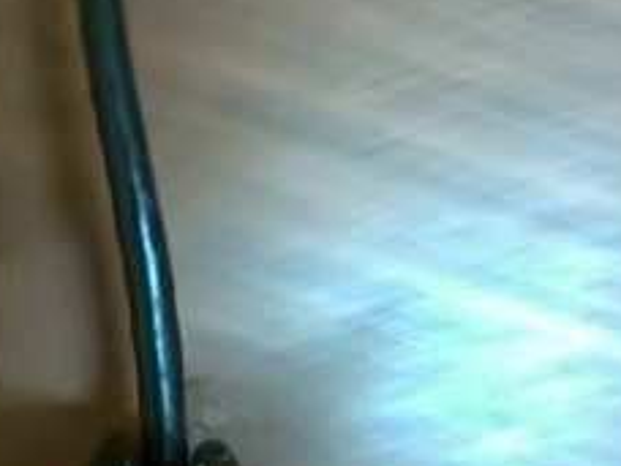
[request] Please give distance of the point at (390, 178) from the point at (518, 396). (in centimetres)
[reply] Looks like 3.0 cm.
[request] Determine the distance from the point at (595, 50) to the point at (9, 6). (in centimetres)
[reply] I'd say 7.2 cm.
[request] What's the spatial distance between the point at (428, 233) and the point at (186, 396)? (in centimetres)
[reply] Looks like 3.5 cm.
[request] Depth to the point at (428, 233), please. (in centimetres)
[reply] I'd estimate 11.0 cm.
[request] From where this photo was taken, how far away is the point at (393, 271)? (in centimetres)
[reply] Estimated at 10.9 cm.
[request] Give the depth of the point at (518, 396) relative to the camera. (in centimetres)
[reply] That's 11.1 cm.
